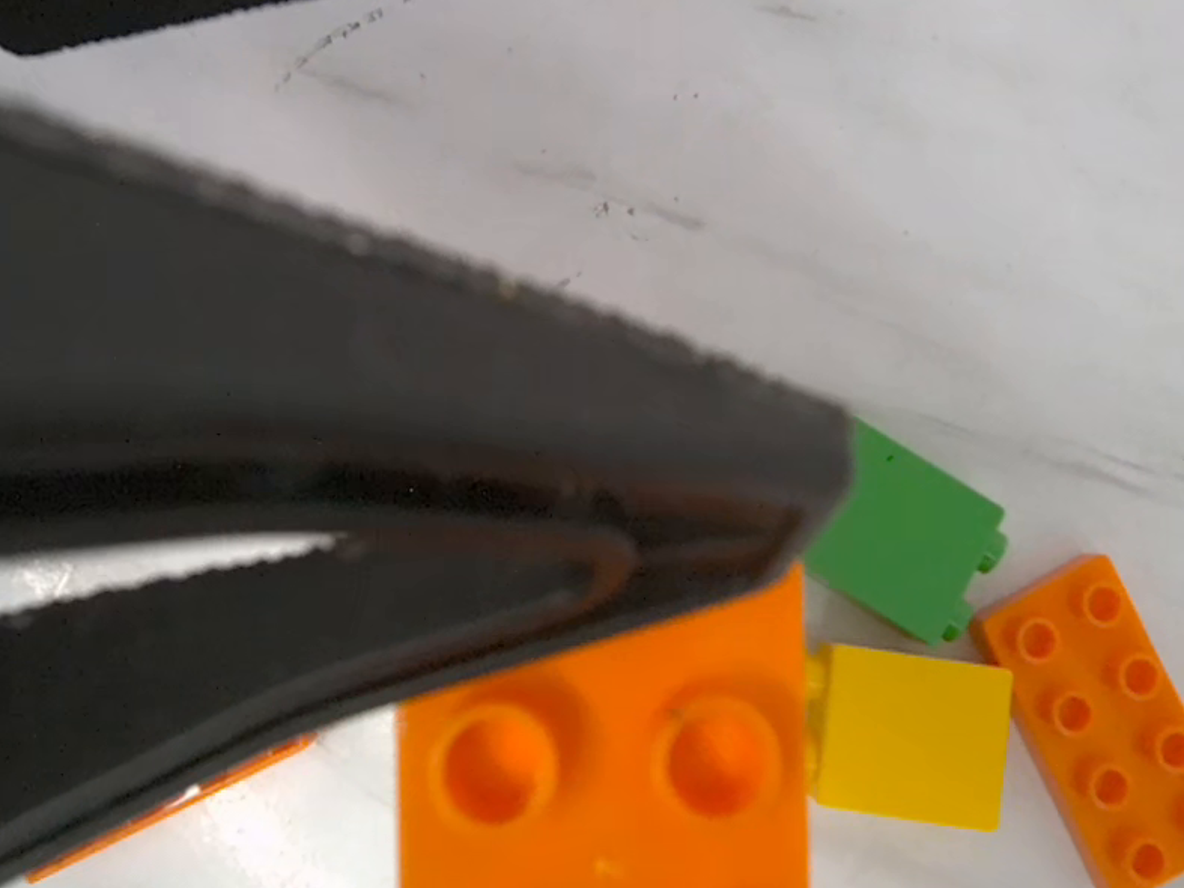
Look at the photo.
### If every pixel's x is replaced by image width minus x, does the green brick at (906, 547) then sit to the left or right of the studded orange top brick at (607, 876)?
left

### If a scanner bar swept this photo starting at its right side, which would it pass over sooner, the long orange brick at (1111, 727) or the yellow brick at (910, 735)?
the long orange brick

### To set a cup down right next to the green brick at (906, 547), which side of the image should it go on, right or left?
right

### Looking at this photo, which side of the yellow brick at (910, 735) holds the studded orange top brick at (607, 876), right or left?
left

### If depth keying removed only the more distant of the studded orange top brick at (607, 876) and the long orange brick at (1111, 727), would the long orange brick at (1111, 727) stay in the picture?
no

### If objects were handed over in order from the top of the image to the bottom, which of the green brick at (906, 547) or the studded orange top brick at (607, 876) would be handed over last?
the studded orange top brick

